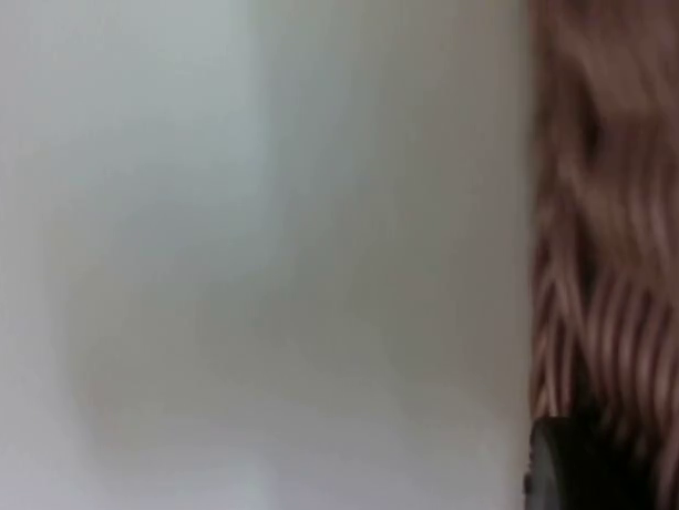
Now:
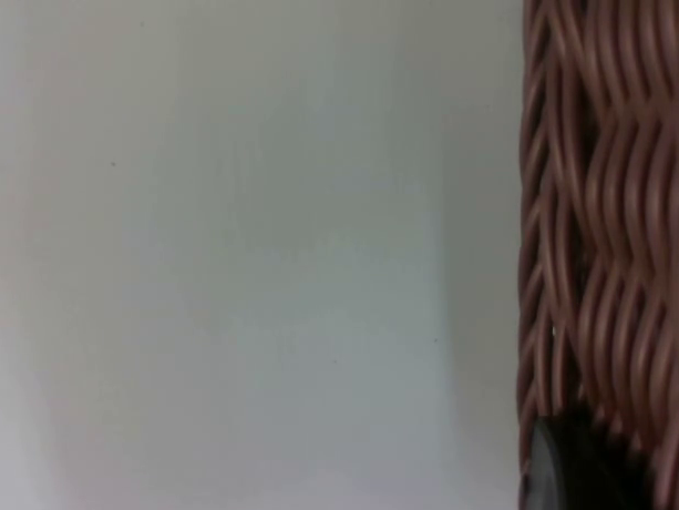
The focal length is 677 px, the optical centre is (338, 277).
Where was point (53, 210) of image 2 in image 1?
out of view
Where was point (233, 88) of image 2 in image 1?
out of view
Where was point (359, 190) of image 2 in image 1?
out of view
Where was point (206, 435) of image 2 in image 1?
out of view
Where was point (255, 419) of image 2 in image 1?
out of view
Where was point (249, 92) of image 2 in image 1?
out of view
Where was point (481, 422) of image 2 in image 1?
out of view
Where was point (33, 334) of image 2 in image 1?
out of view
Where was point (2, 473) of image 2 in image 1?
out of view
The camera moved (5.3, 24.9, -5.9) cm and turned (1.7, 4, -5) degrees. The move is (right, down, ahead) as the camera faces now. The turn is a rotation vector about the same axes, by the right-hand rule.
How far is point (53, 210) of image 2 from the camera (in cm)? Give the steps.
Same point in image 1: out of view, so can't triangulate
Depth ≈ 20.3 cm
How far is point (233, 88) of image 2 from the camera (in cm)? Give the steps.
Same point in image 1: out of view, so can't triangulate
Depth ≈ 22.0 cm
